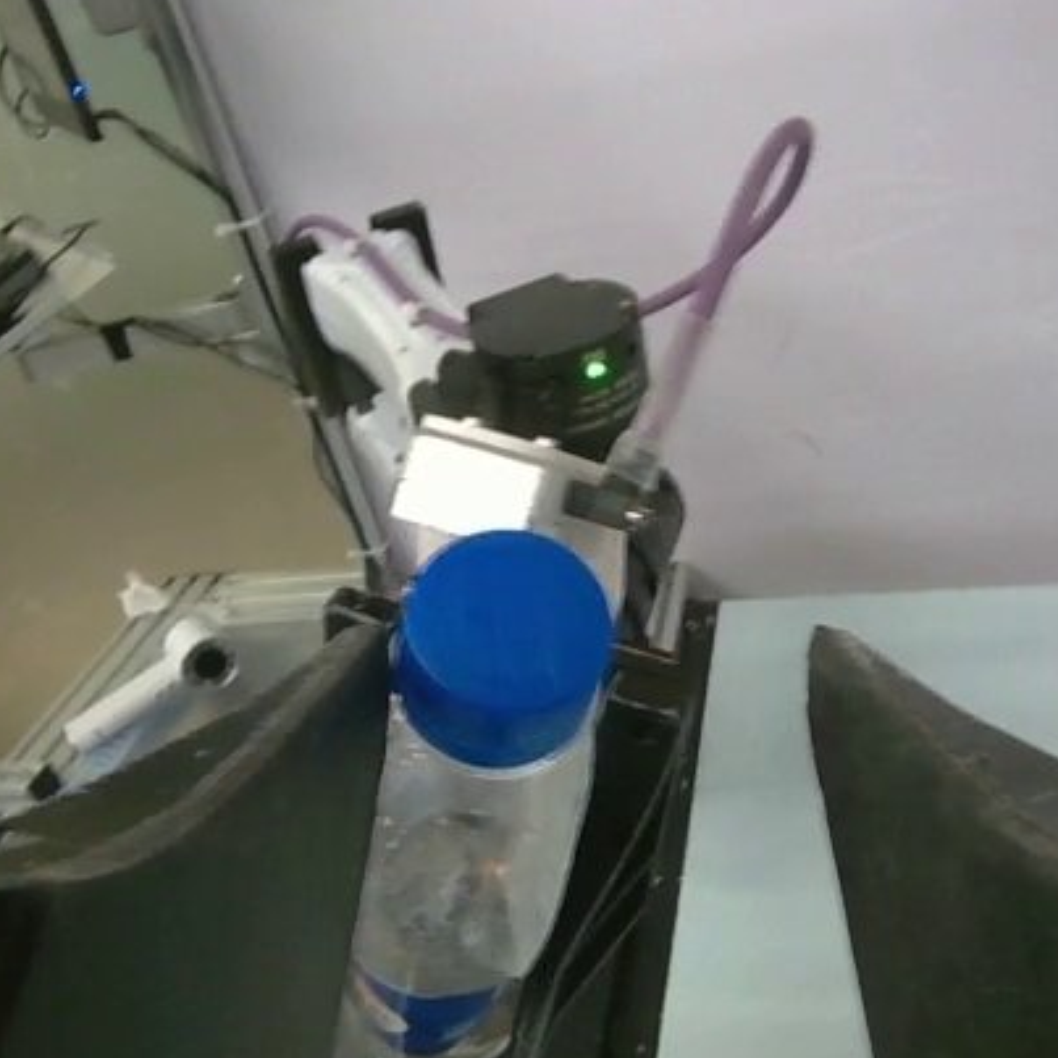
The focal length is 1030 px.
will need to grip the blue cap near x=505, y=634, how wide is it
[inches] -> approx. 1.2 inches
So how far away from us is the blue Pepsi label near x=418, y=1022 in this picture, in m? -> approx. 0.212 meters
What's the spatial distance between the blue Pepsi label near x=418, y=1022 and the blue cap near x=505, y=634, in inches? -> approx. 4.5 inches
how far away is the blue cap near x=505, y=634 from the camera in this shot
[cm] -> approx. 14.3 centimeters
